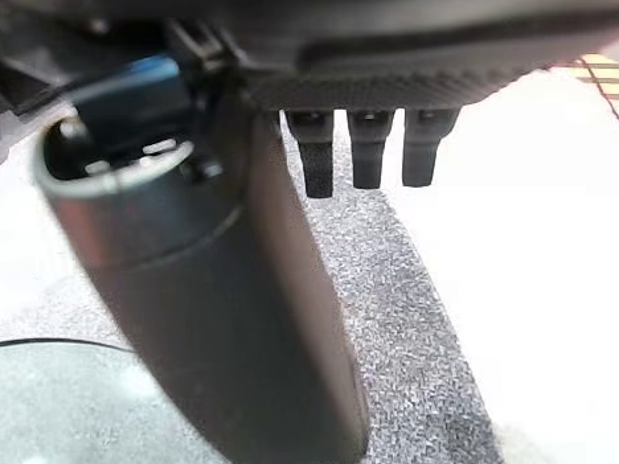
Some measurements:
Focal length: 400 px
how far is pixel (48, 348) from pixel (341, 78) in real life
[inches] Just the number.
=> 27.0
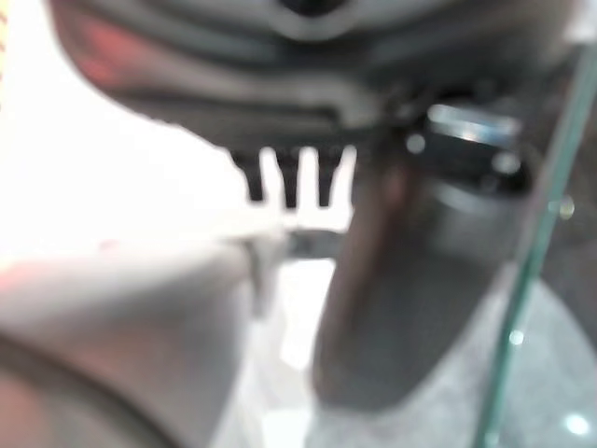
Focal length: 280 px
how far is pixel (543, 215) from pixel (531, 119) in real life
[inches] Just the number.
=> 2.0
